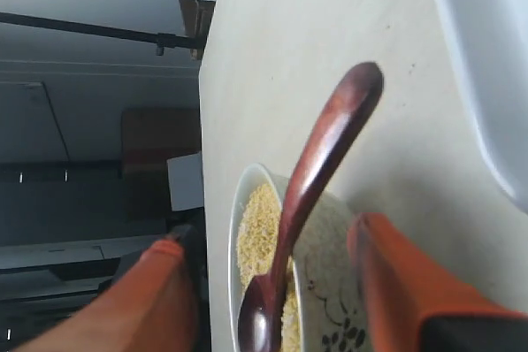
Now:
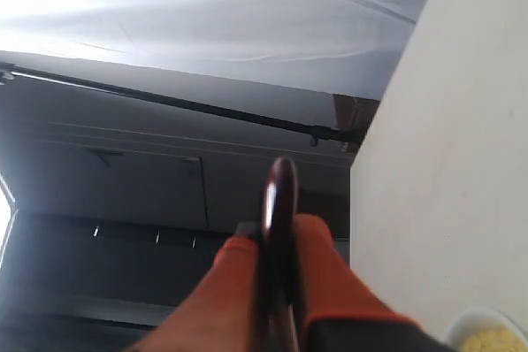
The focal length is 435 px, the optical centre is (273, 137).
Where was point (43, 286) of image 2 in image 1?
out of view
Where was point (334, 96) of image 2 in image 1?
[179, 0]
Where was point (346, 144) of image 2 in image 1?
[195, 51]
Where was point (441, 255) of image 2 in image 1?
[260, 138]
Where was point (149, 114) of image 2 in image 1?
out of view
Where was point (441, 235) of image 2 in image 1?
[259, 120]
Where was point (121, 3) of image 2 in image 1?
out of view
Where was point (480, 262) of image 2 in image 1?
[283, 136]
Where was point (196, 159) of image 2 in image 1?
[38, 84]
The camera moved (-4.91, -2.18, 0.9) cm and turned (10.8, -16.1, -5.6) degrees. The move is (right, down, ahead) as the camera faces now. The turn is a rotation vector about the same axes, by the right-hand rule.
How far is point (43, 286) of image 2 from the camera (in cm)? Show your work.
In image 1: out of view, so can't triangulate
Depth by eye ≈ 241.9 cm
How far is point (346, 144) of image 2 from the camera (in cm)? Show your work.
In image 1: (195, 51)
Lens distortion: small
With the camera's turn undone = (195, 51) rotated by (-10.8, 16.1, 5.6) degrees = (323, 134)
Parallax in x = 323 - 346 = -23 px
Pixels from centre = 323 - 273 = 50 px
Depth = (focal length · move right - pixels from centre · move ahead) / parallax = (435 · (-4.91) - 50 · 0.9) / (-23) = (-2135.85 - 45) / (-23) = -2180.85 / (-23) = 94.8 cm
